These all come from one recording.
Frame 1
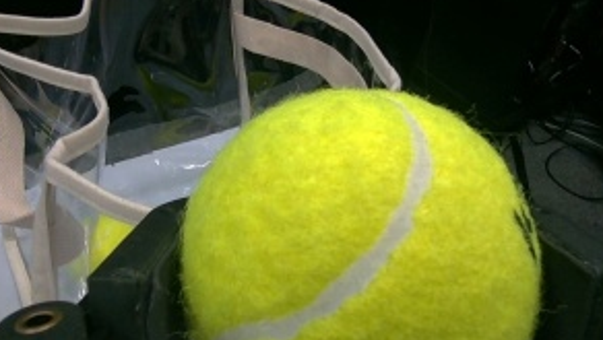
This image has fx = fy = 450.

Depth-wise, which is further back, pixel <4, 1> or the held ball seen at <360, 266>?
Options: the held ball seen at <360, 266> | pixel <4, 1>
pixel <4, 1>
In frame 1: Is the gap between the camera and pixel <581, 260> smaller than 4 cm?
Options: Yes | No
No
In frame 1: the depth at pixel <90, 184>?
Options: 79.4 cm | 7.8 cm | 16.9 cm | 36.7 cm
16.9 cm
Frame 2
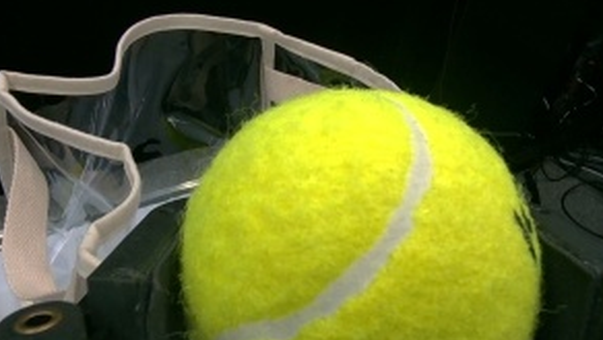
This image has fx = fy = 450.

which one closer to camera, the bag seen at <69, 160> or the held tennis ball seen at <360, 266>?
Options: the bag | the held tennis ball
the held tennis ball
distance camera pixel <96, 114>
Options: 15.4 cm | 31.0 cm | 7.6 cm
31.0 cm
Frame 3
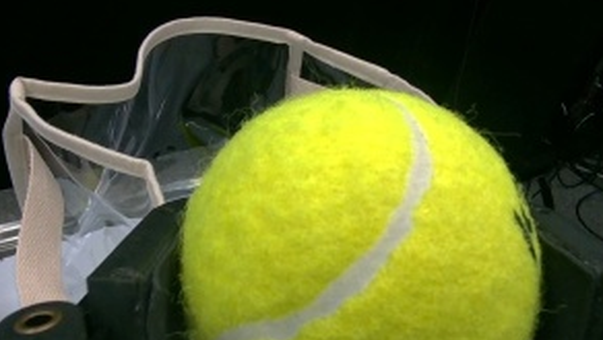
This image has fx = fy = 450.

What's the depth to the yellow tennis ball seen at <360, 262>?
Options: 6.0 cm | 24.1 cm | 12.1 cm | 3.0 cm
6.0 cm
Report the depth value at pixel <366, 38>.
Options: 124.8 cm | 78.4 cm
124.8 cm
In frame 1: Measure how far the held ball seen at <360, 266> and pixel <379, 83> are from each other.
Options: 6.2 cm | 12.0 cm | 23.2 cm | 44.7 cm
23.2 cm
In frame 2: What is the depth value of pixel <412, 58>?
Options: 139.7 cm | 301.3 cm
139.7 cm
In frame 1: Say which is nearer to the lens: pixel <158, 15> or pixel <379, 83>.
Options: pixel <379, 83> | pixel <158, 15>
pixel <379, 83>
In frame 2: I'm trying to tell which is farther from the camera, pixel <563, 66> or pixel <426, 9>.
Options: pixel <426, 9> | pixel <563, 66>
pixel <563, 66>
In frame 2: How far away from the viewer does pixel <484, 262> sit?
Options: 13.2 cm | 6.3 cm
6.3 cm
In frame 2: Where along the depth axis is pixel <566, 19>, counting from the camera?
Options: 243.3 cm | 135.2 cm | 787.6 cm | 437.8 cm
135.2 cm
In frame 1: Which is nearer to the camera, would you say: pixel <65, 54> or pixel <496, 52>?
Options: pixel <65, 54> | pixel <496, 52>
pixel <65, 54>
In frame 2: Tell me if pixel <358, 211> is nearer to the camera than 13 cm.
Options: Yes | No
Yes
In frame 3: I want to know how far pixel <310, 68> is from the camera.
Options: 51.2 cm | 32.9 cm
32.9 cm
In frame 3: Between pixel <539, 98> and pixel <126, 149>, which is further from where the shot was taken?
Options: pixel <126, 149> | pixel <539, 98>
pixel <539, 98>
